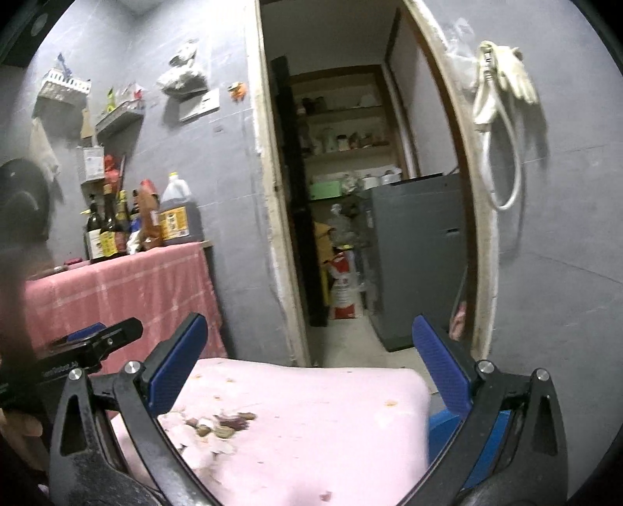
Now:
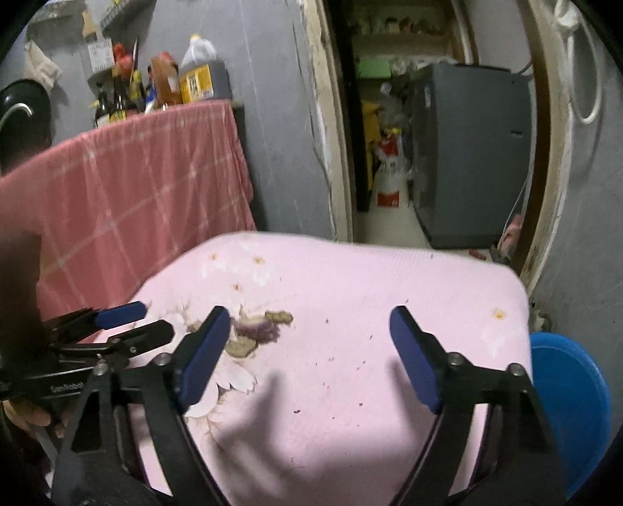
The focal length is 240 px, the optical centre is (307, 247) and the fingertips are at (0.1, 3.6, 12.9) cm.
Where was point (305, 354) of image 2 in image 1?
[265, 434]
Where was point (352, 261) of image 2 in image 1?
[296, 381]
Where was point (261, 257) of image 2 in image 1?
[232, 378]
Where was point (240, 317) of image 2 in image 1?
[222, 415]
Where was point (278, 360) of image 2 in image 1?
[248, 438]
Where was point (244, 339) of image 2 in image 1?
[226, 428]
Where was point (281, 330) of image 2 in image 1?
[249, 423]
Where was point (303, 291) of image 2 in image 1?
[262, 400]
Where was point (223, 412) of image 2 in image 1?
[217, 464]
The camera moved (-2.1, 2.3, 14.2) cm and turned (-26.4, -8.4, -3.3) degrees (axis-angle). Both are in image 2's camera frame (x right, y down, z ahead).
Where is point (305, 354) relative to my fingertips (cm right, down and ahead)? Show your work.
In image 1: (265, 434)
Lens distortion: too large to triangulate
Estimated depth ~ 16.9 cm
Right of the camera ~ -0.2 cm
Down from the camera ~ 8.1 cm
From the fingertips = (right, down, depth) - fingertips = (-0.2, 8.1, 16.9) - (0.1, 3.6, 12.9) = (-0.3, 4.5, 4.0) cm
If I closed now, would that point be between the fingertips? no
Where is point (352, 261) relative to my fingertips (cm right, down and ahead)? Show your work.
In image 1: (296, 381)
Lens distortion: too large to triangulate
Estimated depth ~ 25.9 cm
Right of the camera = (x - centre x) * depth / focal length = (352 - 307) * 25.9 / 240 = 4.9 cm
Down from the camera = (y - centre y) * depth / focal length = (261 - 247) * 25.9 / 240 = 1.5 cm
From the fingertips = (right, down, depth) - fingertips = (4.9, 1.5, 25.9) - (0.1, 3.6, 12.9) = (4.8, -2.1, 13.0) cm
If I closed now, would that point be between the fingertips? no
